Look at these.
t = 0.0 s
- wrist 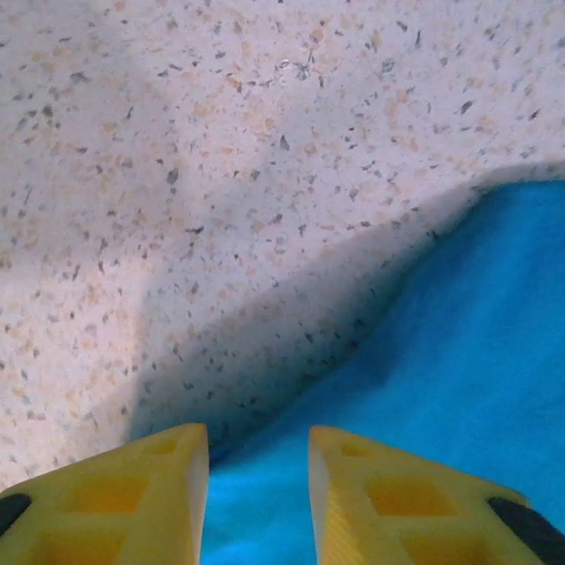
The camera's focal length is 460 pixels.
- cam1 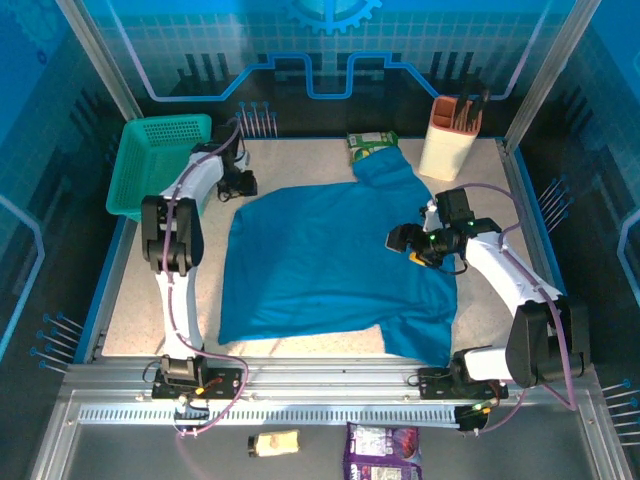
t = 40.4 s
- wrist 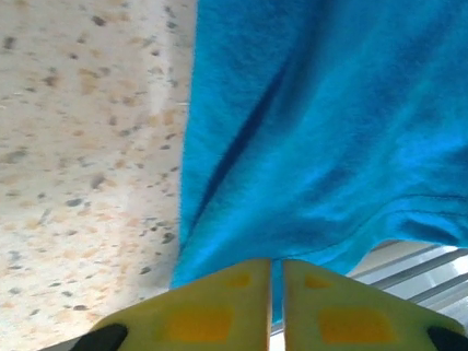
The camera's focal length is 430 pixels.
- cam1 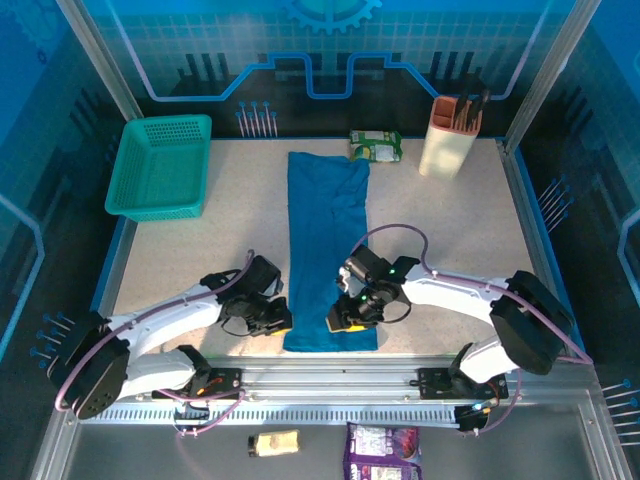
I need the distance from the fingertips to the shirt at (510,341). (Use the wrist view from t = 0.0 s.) 4.0 inches
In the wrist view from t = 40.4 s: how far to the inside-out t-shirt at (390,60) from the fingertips 2.7 inches
